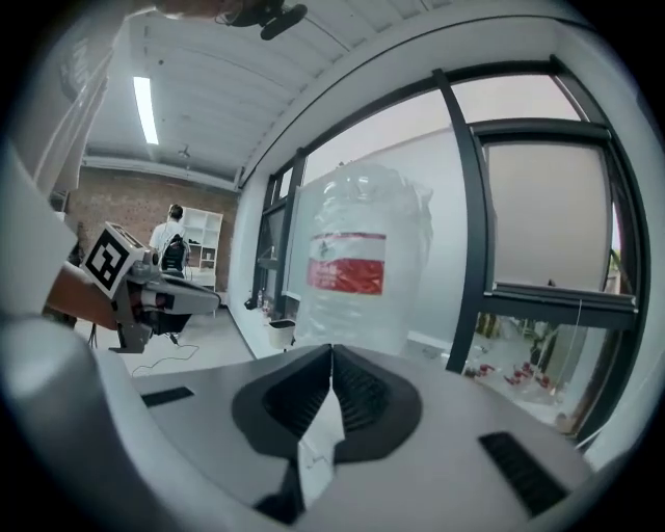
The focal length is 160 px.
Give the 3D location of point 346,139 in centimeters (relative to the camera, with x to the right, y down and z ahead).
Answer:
(12.1, -127.3, 131.2)

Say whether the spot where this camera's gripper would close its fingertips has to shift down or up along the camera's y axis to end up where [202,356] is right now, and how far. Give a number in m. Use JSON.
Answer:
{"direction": "down", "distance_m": 0.944}

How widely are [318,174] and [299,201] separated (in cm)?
38.3

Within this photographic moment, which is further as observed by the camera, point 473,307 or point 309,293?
point 473,307

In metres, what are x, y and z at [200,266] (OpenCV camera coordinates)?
(-2.620, -0.005, 2.502)

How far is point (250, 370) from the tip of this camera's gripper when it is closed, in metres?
0.056

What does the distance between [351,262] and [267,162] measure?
107.29 inches

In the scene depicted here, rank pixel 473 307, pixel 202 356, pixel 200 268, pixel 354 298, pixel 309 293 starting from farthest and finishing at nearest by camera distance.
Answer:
pixel 200 268 > pixel 202 356 > pixel 473 307 > pixel 309 293 > pixel 354 298

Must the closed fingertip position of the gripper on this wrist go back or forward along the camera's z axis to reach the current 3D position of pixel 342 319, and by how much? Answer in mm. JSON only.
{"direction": "forward", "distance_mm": 151}

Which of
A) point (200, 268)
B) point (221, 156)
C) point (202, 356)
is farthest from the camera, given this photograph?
point (200, 268)

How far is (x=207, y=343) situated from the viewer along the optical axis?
5.090 feet

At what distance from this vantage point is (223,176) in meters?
2.697

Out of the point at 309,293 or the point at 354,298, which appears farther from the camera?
the point at 309,293

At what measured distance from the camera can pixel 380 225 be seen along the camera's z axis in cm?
24.8

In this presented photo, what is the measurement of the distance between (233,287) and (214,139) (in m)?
2.515

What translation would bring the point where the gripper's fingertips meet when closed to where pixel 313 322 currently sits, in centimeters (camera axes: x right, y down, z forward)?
(-3.3, 5.3, 17.9)

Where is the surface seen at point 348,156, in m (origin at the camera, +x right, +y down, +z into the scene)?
(0.130, -1.017, 1.262)

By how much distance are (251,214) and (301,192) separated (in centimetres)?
111.7

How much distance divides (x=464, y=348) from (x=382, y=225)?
671 mm

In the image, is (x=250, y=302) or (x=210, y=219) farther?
(x=210, y=219)

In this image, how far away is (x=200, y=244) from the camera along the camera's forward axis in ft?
8.025

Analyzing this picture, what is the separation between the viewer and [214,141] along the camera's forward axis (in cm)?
174.7

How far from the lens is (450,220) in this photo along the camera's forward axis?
26.29 inches

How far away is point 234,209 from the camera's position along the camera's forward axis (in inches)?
115.90

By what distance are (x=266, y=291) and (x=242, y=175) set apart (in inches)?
93.31

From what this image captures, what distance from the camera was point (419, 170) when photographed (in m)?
0.781

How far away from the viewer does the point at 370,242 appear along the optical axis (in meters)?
0.247
